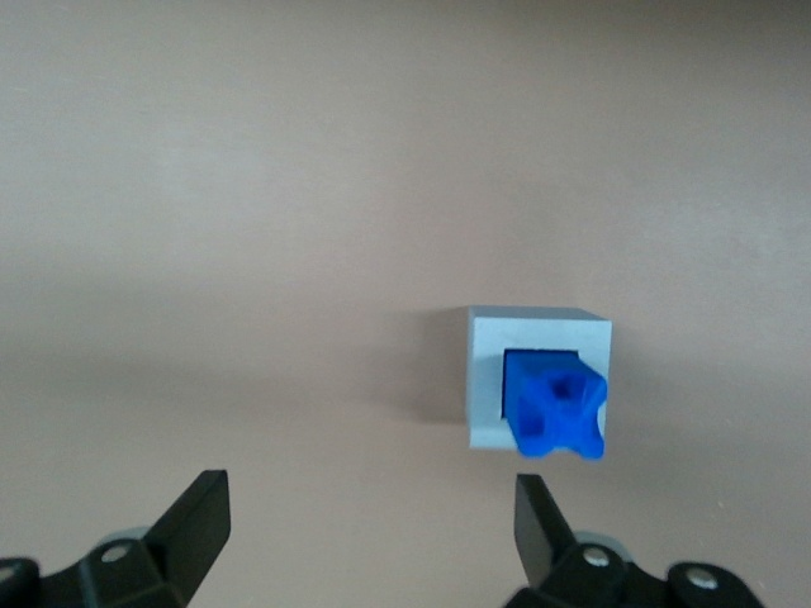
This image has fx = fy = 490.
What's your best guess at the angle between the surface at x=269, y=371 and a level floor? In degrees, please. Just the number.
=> 0
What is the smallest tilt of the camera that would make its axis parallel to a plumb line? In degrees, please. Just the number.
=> 7
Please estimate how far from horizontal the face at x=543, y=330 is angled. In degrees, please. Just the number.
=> 4
